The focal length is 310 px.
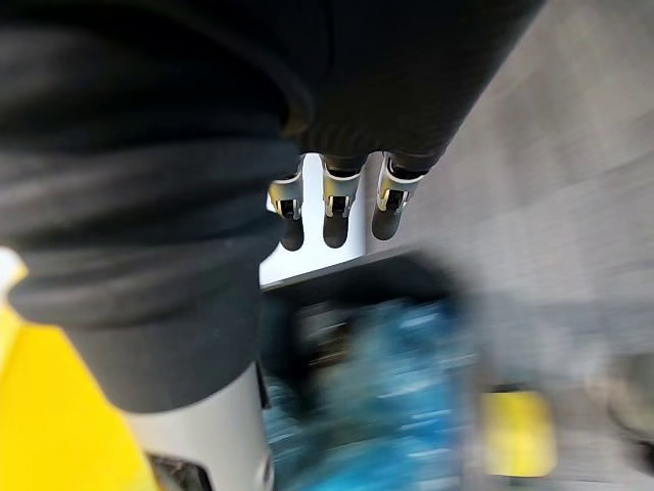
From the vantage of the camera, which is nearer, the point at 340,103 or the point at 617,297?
the point at 340,103

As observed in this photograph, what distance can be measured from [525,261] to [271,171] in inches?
24.90

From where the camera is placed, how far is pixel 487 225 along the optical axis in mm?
626

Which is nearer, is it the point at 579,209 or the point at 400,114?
the point at 400,114

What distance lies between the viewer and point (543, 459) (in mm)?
428

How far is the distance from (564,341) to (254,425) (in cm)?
58.6

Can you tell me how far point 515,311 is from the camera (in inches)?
21.41

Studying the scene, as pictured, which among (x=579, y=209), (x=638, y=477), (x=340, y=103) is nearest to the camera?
(x=340, y=103)

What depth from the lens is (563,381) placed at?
0.467m

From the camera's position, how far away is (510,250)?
0.582 metres

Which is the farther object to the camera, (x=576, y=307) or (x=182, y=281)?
(x=576, y=307)

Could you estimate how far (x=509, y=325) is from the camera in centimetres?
54.3

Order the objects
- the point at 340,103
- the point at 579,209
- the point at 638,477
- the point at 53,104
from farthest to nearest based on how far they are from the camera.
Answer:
the point at 579,209, the point at 638,477, the point at 340,103, the point at 53,104

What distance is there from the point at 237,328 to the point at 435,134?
0.068 metres

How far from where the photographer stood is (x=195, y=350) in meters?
0.053

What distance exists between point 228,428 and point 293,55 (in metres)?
0.065

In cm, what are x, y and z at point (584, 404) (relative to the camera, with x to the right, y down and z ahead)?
(38.6, 21.3, 44.3)

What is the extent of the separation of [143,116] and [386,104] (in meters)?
0.048

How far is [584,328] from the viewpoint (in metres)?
0.470

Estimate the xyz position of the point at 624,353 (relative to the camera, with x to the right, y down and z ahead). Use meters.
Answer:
(0.435, 0.135, 0.429)

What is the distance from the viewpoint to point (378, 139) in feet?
0.259

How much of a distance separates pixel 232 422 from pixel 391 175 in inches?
4.34

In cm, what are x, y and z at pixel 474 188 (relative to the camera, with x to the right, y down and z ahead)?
(34.0, -15.0, 67.0)
